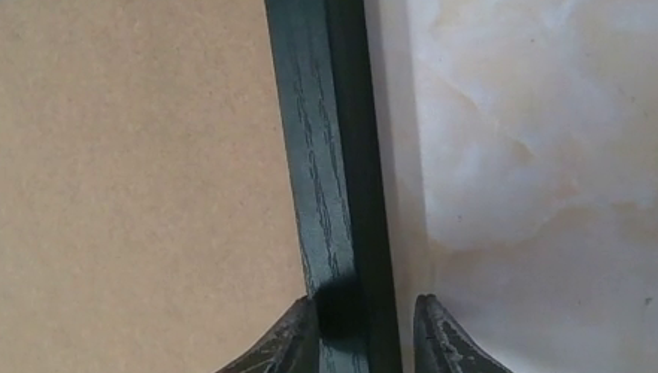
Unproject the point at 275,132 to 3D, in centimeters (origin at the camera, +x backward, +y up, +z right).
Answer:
(-15.6, 1.3, -1.2)

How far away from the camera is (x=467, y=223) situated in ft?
0.454

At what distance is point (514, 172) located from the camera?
0.426ft

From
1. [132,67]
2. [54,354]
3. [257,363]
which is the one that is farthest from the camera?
[54,354]

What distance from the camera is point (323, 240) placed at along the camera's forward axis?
154mm

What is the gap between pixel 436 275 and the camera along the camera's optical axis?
0.146m

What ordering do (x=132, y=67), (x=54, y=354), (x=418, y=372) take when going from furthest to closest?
(x=54, y=354), (x=132, y=67), (x=418, y=372)

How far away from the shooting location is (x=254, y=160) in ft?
0.534

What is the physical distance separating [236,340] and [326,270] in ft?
0.155

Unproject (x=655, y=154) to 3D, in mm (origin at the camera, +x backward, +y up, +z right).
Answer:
(-114, 6, 60)

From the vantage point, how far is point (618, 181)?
119mm

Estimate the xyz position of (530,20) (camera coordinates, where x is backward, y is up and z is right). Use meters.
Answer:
(-0.121, 0.031, 0.038)

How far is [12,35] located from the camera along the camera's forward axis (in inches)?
8.02

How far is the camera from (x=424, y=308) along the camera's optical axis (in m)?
0.131

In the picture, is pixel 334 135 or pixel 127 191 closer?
pixel 334 135

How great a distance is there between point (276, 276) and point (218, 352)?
0.040 m

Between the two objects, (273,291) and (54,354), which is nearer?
(273,291)

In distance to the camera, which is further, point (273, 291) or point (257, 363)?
point (273, 291)

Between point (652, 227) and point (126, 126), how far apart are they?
138mm

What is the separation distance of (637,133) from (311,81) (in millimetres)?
68

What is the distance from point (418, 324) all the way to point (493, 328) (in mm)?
22

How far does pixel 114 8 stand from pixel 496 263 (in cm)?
11.8

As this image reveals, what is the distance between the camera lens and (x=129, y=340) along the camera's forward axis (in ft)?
0.706
